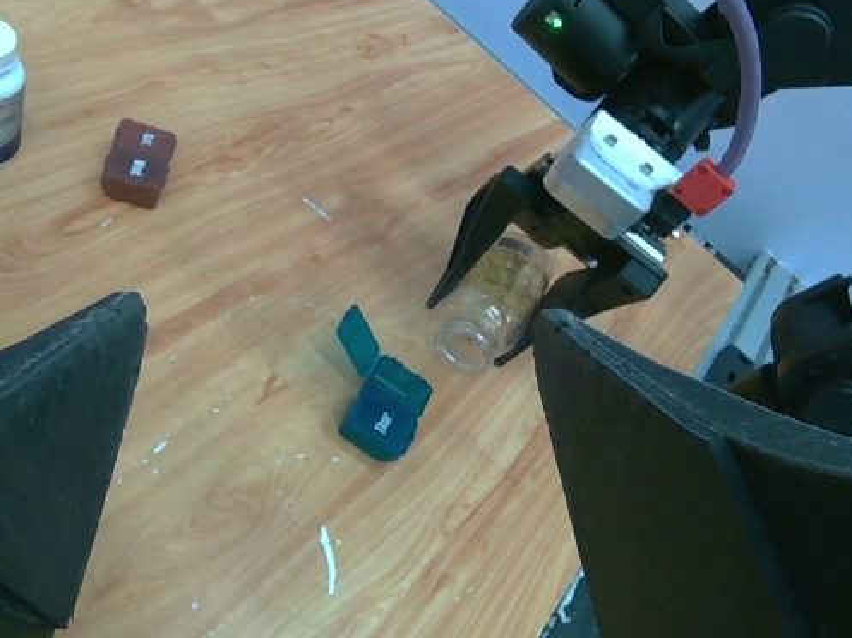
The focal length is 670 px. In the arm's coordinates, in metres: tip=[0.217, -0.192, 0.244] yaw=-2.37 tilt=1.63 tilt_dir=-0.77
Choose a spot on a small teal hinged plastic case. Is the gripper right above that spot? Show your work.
Small teal hinged plastic case: at (381, 422)
Where the gripper would land: (152, 592)
Offset right in the image ≈ 0.108 m
Offset up in the image ≈ 0.098 m
Image right, in the arm's axes = (cos(yaw), sin(yaw)) = (cos(-2.37), sin(-2.37)) = (-0.717, -0.697)
Image up, in the arm's axes = (-sin(yaw), cos(yaw)) = (0.697, -0.717)
Move = offset right × image right + offset up × image up = 0.108 × (-0.717, -0.697) + 0.098 × (0.697, -0.717) = (-0.009, -0.146) m
New position = tip + move = (0.217, -0.192) + (-0.009, -0.146) = (0.208, -0.338) m
Length of the move = √((-0.009)² + (-0.146)²) = 0.146 m
Lined up (within 0.02 m)? 0.146 ≥ 0.02, so no
